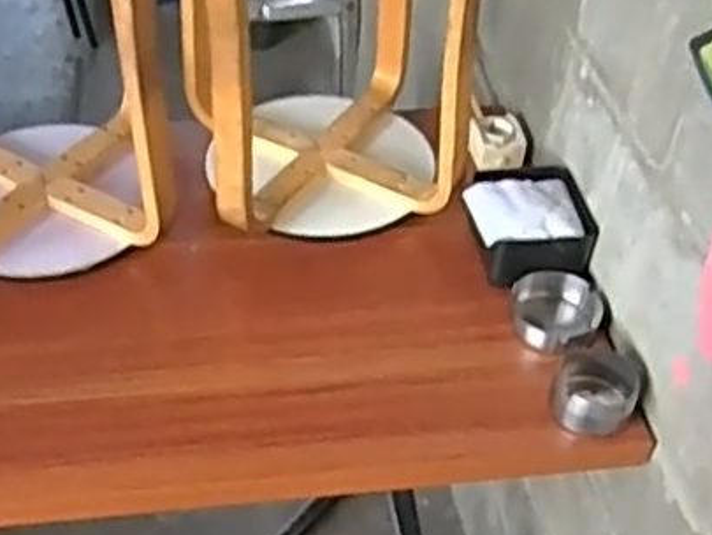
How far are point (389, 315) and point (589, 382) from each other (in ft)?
0.768

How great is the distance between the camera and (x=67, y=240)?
1182 mm

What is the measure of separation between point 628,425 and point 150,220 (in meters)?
0.556

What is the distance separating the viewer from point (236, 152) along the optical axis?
1107mm

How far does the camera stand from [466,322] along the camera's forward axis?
1167 millimetres

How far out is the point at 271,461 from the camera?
1.017m

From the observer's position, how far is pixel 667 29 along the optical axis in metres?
0.987

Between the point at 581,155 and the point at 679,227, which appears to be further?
the point at 581,155

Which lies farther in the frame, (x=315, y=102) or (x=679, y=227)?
(x=315, y=102)

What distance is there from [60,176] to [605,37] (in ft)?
2.173

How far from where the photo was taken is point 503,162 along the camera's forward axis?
1.344 metres

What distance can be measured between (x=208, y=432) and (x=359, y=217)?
0.356 m

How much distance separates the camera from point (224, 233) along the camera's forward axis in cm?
123.2

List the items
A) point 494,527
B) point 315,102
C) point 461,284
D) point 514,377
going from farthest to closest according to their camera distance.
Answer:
point 494,527 > point 315,102 > point 461,284 > point 514,377

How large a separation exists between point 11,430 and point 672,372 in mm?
651

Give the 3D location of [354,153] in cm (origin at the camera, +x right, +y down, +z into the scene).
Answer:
(-0.3, -14.4, 132.1)

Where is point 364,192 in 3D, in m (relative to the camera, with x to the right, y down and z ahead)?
(0.010, -0.091, 1.272)

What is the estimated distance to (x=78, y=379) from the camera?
3.500 ft

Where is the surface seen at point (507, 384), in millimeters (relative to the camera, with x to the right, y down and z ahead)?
(156, 122, 1079)

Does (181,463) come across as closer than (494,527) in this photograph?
Yes

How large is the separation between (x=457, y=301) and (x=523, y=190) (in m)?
0.147

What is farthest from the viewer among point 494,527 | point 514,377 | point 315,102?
point 494,527

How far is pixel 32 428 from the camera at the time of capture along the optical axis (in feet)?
3.322
